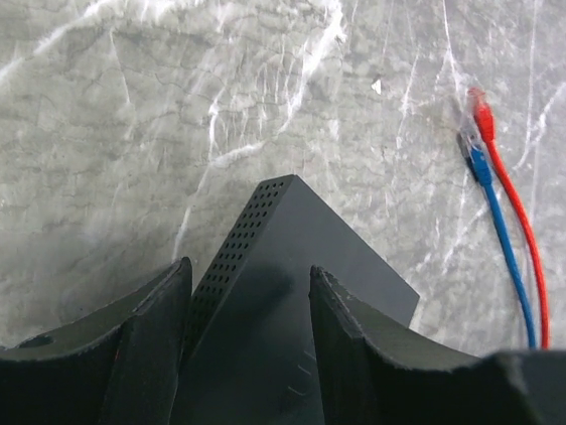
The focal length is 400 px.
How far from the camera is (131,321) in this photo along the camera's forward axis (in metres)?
0.086

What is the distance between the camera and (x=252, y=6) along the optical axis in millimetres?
185

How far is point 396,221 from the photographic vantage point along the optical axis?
0.237 metres

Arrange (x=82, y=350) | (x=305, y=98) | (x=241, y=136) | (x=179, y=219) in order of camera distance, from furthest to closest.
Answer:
(x=305, y=98), (x=241, y=136), (x=179, y=219), (x=82, y=350)

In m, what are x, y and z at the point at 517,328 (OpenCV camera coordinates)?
(0.188, 0.094, 0.319)

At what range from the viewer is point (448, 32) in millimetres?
287

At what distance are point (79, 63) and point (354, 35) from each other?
0.150m

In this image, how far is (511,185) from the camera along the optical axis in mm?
320

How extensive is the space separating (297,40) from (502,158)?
21.3cm

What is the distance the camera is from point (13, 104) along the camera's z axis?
124 millimetres

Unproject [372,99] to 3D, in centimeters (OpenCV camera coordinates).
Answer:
(5.1, -6.5, 23.1)

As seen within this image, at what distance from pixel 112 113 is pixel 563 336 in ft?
1.408

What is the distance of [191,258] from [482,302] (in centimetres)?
23.1

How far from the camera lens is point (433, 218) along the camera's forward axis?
0.260 meters

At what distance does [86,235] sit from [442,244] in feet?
0.715

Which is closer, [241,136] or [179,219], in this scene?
[179,219]

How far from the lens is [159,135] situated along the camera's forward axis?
0.153m

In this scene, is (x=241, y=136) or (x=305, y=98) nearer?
(x=241, y=136)

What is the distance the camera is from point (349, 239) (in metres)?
0.176

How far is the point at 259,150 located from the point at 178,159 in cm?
4.0

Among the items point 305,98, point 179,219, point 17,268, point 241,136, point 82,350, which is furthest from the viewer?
point 305,98

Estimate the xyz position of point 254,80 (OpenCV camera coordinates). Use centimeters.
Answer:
(-1.3, -6.1, 18.2)

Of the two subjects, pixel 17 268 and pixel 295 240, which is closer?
pixel 17 268
